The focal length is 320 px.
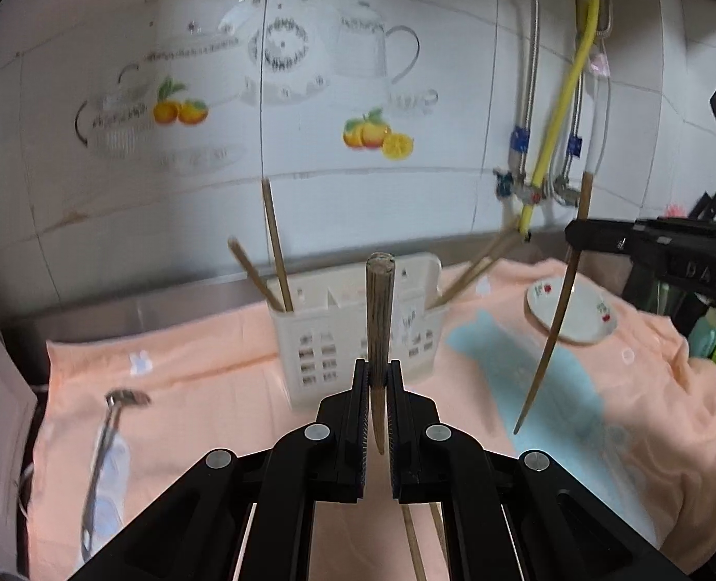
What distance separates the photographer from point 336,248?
17.16 inches

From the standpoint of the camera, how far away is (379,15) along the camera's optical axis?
0.28 metres

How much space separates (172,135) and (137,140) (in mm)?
44

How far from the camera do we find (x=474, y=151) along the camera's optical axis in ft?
1.41

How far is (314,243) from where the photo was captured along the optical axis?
0.42 metres

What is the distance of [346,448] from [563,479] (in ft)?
0.18

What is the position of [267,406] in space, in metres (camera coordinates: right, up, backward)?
(-0.107, -0.135, -0.346)

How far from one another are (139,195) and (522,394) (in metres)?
0.54

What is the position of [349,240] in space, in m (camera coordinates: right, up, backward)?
(-0.012, 0.069, -0.436)

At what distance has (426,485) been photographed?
6.6 centimetres

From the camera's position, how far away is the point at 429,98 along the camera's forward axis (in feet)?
1.19

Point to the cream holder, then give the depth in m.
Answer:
[324,338], 0.292 m

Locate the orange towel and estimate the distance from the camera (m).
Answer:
[210,369], 0.374 m

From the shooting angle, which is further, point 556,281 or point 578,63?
point 556,281

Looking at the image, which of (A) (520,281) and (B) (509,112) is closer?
(B) (509,112)

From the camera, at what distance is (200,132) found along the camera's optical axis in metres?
0.29

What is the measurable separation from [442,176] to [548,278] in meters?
0.31

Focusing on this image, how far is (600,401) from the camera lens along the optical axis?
0.33 meters

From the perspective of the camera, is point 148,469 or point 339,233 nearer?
point 148,469
